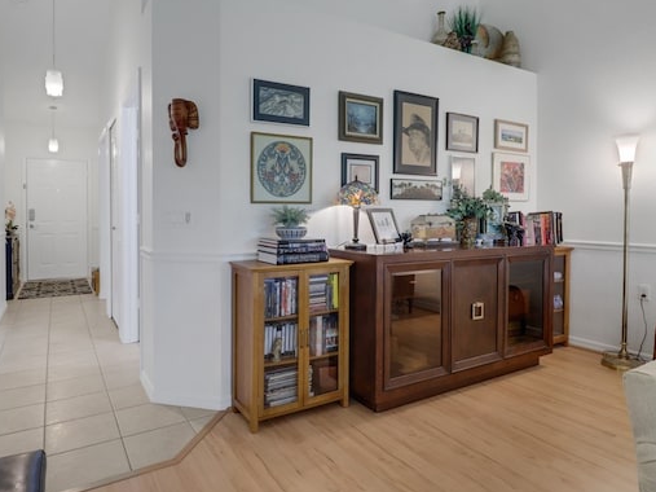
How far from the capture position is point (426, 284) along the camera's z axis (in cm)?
266

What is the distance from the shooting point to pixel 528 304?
328 centimetres

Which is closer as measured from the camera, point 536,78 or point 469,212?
point 469,212

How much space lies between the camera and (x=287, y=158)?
106 inches

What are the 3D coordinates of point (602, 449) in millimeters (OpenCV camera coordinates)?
(1303, 971, 2171)

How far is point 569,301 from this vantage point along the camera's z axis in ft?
12.8

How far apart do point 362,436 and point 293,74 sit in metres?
2.12

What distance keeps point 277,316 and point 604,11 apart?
350 centimetres

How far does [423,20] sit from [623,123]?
6.01 feet

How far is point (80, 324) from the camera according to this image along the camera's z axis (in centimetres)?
433

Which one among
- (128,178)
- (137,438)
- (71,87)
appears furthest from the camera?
(71,87)

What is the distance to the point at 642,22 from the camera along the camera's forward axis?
130 inches

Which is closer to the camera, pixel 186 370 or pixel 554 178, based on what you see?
pixel 186 370

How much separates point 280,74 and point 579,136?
2637 mm

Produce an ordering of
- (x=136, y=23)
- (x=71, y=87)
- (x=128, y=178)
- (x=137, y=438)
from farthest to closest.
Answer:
(x=71, y=87)
(x=128, y=178)
(x=136, y=23)
(x=137, y=438)

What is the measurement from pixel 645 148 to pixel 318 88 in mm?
2486

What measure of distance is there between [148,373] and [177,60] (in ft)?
6.32

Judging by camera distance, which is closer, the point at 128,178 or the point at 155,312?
the point at 155,312

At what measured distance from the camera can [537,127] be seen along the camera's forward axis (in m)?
4.05

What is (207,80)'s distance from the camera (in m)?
2.44

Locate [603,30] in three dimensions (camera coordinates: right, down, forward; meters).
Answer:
(2.16, -1.70, 3.52)

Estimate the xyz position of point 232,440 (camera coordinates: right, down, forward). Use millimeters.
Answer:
(-481, 969, 2167)

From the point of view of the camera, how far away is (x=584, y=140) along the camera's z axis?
3713mm
